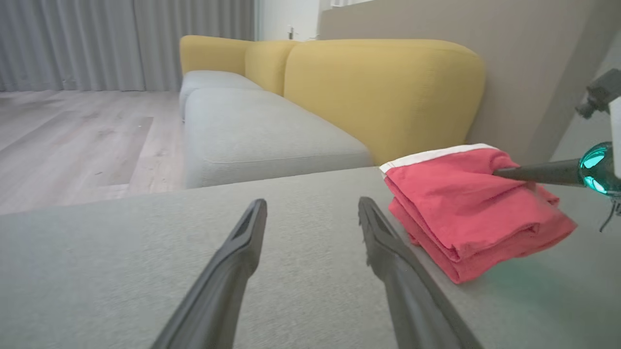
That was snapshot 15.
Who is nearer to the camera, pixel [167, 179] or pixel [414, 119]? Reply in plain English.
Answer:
Checking pixel [167, 179] against pixel [414, 119], the one with less depth is pixel [414, 119].
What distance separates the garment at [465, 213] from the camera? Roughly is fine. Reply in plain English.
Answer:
The image puts the garment at [465, 213] at a depth of 266 mm.
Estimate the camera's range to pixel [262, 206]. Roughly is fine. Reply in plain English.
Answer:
The camera depth at pixel [262, 206] is 99 mm.
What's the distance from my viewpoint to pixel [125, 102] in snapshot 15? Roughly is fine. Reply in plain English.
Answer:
From the lens, pixel [125, 102] in snapshot 15 is about 2411 mm away.
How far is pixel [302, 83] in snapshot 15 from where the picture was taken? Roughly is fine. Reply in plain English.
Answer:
Pixel [302, 83] in snapshot 15 lies at roughly 1350 mm from the camera.
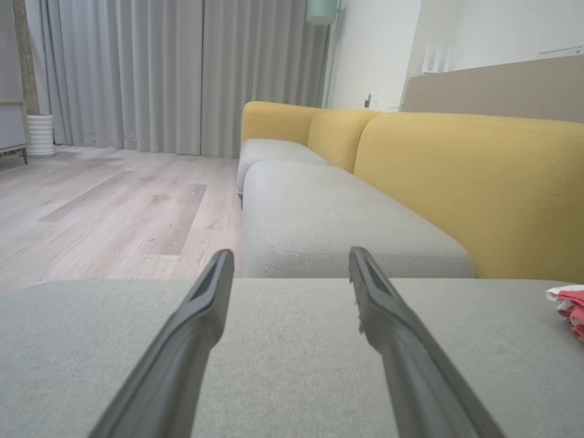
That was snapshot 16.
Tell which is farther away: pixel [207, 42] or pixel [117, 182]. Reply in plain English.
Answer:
Out of pixel [207, 42] and pixel [117, 182], the one further from the camera is pixel [207, 42].
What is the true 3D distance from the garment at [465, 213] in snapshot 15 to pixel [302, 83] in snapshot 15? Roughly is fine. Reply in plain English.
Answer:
The distance of the garment at [465, 213] in snapshot 15 from pixel [302, 83] in snapshot 15 is about 1265 mm.
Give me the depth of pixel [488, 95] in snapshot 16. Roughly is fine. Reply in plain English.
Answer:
From the lens, pixel [488, 95] in snapshot 16 is about 1219 mm away.
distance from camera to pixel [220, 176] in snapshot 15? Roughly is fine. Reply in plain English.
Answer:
Judging by eye, pixel [220, 176] in snapshot 15 is 585 mm from the camera.
